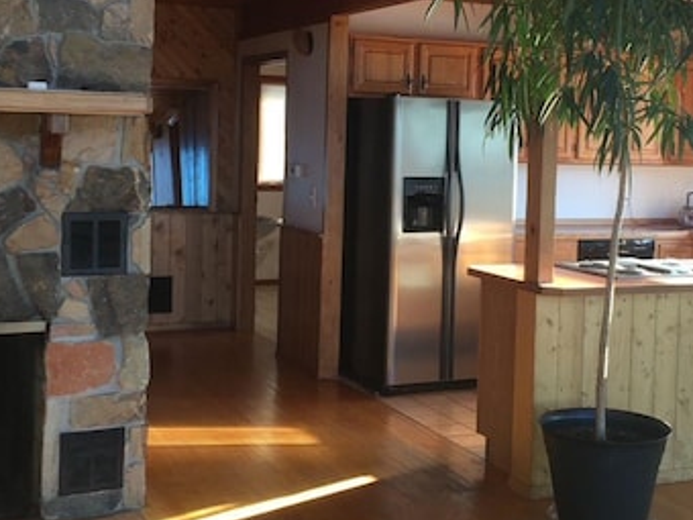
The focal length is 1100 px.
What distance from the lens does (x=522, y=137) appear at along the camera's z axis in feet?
13.3

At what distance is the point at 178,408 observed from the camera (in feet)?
18.7

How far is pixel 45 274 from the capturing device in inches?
157

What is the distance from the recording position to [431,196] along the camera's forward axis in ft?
20.0

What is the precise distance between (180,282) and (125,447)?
3.57 meters

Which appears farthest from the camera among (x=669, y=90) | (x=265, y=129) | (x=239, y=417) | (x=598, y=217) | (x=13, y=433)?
(x=265, y=129)

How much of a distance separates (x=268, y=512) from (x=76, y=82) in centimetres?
175

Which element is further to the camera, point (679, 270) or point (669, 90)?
point (679, 270)

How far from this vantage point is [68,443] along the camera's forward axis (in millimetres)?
4074

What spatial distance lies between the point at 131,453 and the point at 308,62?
3.06m

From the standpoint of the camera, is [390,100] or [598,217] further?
[598,217]

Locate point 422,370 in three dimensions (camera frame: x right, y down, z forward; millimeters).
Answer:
(428, 610, 6184)

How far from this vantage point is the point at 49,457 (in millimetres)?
4069

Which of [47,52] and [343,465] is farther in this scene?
[343,465]

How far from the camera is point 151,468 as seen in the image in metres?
4.73

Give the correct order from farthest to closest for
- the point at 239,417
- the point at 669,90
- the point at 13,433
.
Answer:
the point at 239,417
the point at 13,433
the point at 669,90

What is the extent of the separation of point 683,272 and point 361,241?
2029 millimetres

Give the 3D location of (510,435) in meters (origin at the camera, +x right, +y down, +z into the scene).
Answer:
(0.69, 0.73, 4.67)

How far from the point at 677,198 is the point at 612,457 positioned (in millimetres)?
4378

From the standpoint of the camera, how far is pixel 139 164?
4042 mm

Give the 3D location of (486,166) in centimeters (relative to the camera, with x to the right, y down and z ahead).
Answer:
(79, -53, 618)

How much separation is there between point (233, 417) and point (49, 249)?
6.08ft

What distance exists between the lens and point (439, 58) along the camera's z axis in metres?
6.64
